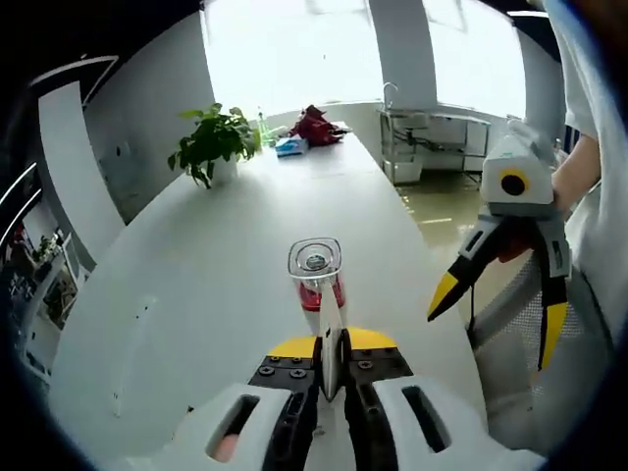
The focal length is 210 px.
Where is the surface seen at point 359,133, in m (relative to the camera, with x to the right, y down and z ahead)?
(0.440, -1.074, 1.986)

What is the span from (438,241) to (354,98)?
1.64 metres

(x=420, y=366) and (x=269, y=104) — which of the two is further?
(x=269, y=104)

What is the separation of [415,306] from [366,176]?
46.0cm

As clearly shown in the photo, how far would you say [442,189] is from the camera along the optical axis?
1.99 metres

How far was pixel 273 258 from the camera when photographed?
39.6cm

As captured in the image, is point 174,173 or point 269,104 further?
point 174,173

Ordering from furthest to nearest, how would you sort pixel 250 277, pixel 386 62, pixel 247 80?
pixel 247 80
pixel 386 62
pixel 250 277

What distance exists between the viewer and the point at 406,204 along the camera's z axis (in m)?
1.85

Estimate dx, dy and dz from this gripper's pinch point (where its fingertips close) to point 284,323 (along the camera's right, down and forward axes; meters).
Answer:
(-0.048, 0.079, 0.160)

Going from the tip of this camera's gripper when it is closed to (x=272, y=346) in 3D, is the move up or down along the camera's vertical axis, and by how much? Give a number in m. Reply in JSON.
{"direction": "down", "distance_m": 0.105}

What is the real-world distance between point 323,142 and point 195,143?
603 mm

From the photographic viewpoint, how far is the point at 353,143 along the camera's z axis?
945mm

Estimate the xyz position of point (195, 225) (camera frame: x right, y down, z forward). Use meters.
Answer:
(-0.376, -0.031, 0.560)

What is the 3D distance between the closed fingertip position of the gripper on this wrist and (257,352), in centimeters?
18.8

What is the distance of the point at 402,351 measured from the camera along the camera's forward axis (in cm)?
22.1

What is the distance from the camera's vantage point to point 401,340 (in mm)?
235

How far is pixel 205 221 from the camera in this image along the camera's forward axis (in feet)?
1.85

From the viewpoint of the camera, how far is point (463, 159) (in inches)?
82.45

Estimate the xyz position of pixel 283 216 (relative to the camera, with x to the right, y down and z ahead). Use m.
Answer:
(-0.087, -0.047, 0.509)

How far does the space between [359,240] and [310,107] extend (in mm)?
921

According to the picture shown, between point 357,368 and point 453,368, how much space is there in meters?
0.23

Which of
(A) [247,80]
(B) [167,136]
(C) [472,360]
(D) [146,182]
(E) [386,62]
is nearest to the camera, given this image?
(C) [472,360]

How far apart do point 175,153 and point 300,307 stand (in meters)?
0.75

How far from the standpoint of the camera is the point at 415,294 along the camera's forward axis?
0.28 meters

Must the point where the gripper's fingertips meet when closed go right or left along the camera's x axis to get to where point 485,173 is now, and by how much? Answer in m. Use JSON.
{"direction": "right", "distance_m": 0.148}
